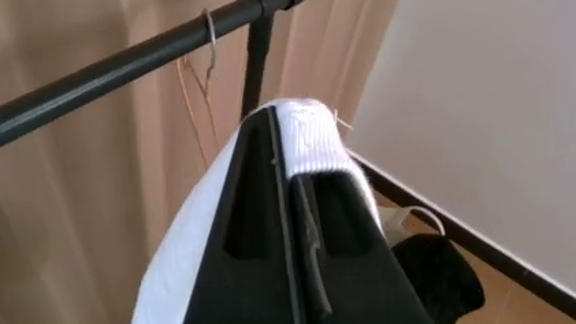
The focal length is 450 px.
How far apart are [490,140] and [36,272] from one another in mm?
1345

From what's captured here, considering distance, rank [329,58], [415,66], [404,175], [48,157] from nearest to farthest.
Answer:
1. [48,157]
2. [329,58]
3. [415,66]
4. [404,175]

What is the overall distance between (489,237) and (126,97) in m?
1.491

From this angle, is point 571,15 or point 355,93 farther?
point 355,93

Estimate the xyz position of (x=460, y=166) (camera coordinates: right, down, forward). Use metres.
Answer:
(0.591, 0.012, 1.609)

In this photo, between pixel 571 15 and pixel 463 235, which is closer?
pixel 571 15

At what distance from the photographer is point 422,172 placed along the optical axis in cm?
171.9

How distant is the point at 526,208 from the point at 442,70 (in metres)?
0.546

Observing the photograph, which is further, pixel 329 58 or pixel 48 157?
pixel 329 58

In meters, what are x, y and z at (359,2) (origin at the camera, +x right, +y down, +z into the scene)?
(0.182, -0.417, 1.166)

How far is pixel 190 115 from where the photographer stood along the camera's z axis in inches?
33.14

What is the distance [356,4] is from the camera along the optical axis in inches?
45.46

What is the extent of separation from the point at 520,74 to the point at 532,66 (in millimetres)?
41

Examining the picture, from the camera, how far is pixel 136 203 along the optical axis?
2.767ft

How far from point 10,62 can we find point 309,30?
0.688 meters

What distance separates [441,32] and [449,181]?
559 mm

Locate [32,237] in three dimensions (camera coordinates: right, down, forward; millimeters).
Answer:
(-383, 113, 635)

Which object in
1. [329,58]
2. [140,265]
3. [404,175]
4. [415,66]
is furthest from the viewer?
[404,175]

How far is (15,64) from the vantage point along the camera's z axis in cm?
46.9

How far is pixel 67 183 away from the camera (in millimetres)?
676

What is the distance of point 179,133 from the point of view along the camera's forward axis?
88.1 centimetres

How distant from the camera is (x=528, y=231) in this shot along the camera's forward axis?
160.1 centimetres

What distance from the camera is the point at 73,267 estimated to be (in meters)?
0.806
